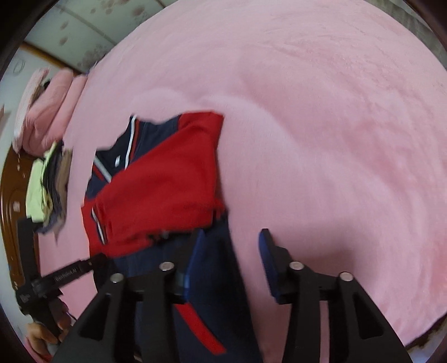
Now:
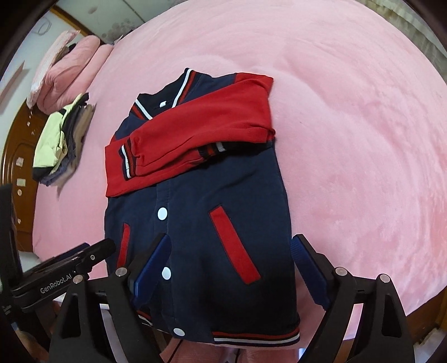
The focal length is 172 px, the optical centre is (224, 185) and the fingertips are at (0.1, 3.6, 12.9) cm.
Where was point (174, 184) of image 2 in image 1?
[138, 259]
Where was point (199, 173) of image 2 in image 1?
[157, 252]
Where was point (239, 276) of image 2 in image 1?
[207, 349]
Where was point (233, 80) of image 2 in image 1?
[176, 127]
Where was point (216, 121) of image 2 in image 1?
[162, 191]
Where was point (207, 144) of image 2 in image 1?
[155, 226]
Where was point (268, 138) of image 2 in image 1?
[215, 216]
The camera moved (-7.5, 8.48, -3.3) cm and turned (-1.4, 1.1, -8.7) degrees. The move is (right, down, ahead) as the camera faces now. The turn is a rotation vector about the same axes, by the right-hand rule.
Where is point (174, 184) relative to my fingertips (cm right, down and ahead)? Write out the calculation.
In image 1: (138, 259)
Lens distortion: too large to triangulate
Depth ≈ 25.4 cm
Right of the camera ≈ -7.7 cm
Down from the camera ≈ -0.2 cm
Offset = (right, down, depth) - fingertips = (-7.7, -0.2, 25.4) - (0.1, 3.6, 12.9) = (-7.8, -3.8, 12.5) cm
Would closing now pinch that exact spot? no
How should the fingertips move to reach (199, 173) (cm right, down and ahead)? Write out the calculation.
In image 1: (157, 252)
Lens distortion: too large to triangulate
Depth ≈ 24.4 cm
Right of the camera = (x - centre x) × depth / focal length = (199 - 224) × 24.4 / 172 = -3.5 cm
Down from the camera = (y - centre y) × depth / focal length = (173 - 185) × 24.4 / 172 = -1.7 cm
Offset = (right, down, depth) - fingertips = (-3.5, -1.7, 24.4) - (0.1, 3.6, 12.9) = (-3.6, -5.3, 11.5) cm
Would closing now pinch that exact spot? no
